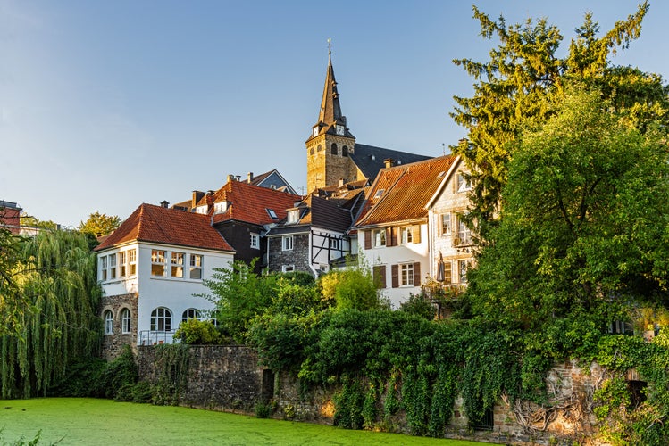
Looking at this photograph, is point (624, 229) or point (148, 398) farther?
point (148, 398)

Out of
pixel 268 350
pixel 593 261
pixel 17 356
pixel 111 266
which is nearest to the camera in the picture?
pixel 593 261

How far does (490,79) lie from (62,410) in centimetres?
2086

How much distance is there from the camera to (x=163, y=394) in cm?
3209

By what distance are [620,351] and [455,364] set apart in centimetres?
503

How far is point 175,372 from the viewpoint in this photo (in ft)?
106

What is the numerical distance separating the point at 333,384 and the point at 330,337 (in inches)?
77.4

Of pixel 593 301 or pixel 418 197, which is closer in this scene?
pixel 593 301

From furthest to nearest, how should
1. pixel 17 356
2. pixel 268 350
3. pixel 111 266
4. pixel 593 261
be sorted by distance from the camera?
pixel 111 266 → pixel 17 356 → pixel 268 350 → pixel 593 261

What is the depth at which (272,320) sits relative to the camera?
27.2 meters

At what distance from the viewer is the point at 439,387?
22.0 meters

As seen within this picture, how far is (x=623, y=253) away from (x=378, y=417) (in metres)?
9.50

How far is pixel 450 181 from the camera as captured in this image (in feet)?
120

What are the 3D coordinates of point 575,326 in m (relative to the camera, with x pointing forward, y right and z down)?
(19.50, 6.55, 2.83)

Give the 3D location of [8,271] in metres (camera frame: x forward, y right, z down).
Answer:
(10.94, -4.97, 0.74)

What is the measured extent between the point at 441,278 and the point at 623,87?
536 inches

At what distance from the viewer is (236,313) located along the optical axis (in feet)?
108

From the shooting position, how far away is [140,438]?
21328 mm

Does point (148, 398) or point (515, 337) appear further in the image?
point (148, 398)

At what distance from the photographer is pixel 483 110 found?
2611 centimetres

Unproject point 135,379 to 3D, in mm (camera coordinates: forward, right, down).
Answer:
(34562, -9587, 7545)

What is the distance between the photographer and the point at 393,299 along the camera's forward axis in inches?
1526

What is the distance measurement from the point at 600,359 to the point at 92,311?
27512 mm
